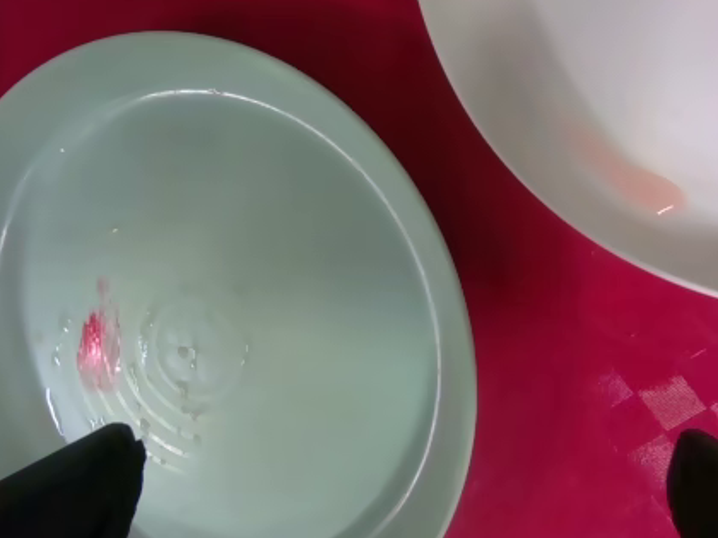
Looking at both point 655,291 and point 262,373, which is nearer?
point 655,291

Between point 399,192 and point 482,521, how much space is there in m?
0.097

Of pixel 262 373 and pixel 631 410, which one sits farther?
pixel 262 373

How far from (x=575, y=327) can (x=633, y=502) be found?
49 mm

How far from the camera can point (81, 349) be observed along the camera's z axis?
0.654 feet

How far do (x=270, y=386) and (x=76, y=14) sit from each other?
138 mm

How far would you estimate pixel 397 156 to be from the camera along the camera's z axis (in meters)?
0.154

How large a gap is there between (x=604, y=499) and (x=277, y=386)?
98 millimetres

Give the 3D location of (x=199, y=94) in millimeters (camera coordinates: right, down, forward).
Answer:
(-48, -53, 172)

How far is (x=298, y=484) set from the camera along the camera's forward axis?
6.84 inches

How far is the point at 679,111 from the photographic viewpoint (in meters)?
0.120

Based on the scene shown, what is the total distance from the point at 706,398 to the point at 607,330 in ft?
0.095

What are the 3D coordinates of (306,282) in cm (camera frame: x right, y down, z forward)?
(-1.5, 0.4, 16.5)

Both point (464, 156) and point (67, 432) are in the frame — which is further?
point (67, 432)

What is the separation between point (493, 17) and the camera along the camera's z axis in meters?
0.127

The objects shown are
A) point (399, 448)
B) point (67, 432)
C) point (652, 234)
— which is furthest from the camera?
point (67, 432)

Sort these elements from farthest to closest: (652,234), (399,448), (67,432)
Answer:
(67,432) > (399,448) > (652,234)

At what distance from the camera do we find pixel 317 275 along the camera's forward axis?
0.163 meters

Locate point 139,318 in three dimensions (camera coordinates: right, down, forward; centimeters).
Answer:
(-7.2, 1.6, 18.9)

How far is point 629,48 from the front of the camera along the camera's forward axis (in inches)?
4.77

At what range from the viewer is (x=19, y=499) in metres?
0.071

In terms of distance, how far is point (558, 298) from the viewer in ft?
0.469

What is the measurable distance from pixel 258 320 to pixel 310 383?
2.5cm
